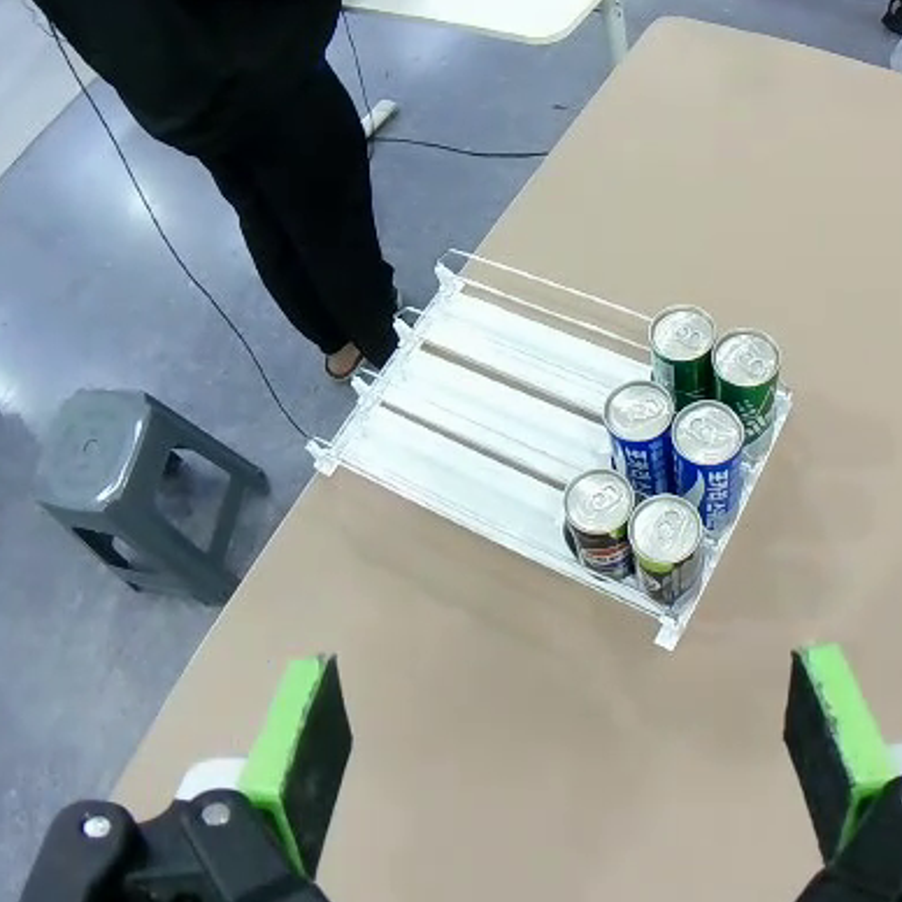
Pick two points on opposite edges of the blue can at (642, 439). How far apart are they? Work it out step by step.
True size ≈ 4.2 cm
Opposite edges: (612, 439), (670, 439)
Size in pixels = 670 − 612 = 58 px
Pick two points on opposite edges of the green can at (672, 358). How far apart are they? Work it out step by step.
True size ≈ 4.4 cm
Opposite edges: (652, 358), (710, 358)
Size in pixels = 710 − 652 = 58 px
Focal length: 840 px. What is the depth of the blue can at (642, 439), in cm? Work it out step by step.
Depth = focal length × true size / size in pixels = 840 × 4.2 / 58 = 60.8 cm
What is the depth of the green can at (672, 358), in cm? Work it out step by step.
Depth = focal length × true size / size in pixels = 840 × 4.4 / 58 = 63.7 cm
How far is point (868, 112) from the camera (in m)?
0.917
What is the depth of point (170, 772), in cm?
64.7
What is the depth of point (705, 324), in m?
0.631
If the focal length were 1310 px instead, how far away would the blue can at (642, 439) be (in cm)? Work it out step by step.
Depth = focal length × true size / size in pixels = 1310 × 4.2 / 58 = 94.9 cm
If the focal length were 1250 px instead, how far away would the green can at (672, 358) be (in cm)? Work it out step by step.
Depth = focal length × true size / size in pixels = 1250 × 4.4 / 58 = 94.8 cm
